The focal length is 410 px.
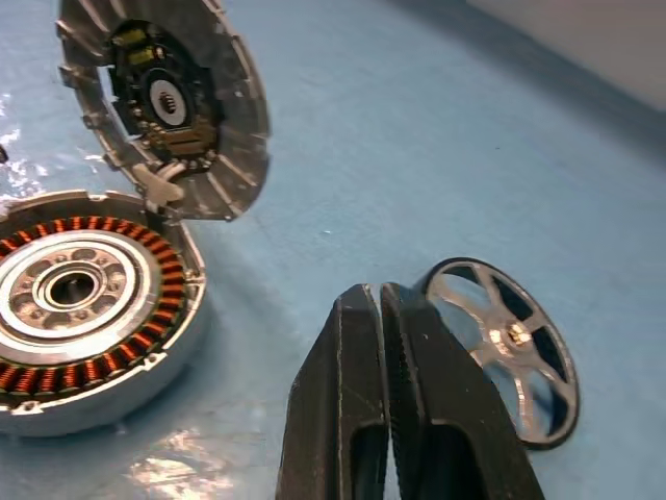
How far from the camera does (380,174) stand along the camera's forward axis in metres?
0.274

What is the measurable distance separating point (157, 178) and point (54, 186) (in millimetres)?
92

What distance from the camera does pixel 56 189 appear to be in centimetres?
21.4

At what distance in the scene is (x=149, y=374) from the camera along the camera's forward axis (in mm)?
136

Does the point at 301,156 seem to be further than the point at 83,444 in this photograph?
Yes

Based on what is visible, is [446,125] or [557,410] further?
[446,125]

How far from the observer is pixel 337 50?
1.227 feet

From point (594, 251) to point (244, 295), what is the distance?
0.732 ft

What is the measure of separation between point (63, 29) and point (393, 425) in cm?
16.5

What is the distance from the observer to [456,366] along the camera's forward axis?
7.2 cm

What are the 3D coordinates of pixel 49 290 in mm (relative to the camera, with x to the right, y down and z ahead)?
(-102, 14, 147)

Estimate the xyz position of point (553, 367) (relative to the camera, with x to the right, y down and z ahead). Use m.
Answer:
(0.099, 0.052, 0.182)

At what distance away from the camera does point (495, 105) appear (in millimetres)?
365

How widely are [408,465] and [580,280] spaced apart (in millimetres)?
223

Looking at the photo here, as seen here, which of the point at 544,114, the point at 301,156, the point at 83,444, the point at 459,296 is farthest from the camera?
the point at 544,114

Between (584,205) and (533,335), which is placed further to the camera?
(584,205)

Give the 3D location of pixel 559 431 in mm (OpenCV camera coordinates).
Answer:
(90, 71, 160)

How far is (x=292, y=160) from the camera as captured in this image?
0.266 m

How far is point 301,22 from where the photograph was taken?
398 millimetres

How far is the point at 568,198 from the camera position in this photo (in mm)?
297

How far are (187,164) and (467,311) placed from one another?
131 mm

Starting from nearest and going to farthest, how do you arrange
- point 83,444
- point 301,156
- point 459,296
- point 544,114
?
point 83,444 < point 459,296 < point 301,156 < point 544,114

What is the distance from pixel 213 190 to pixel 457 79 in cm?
31.0
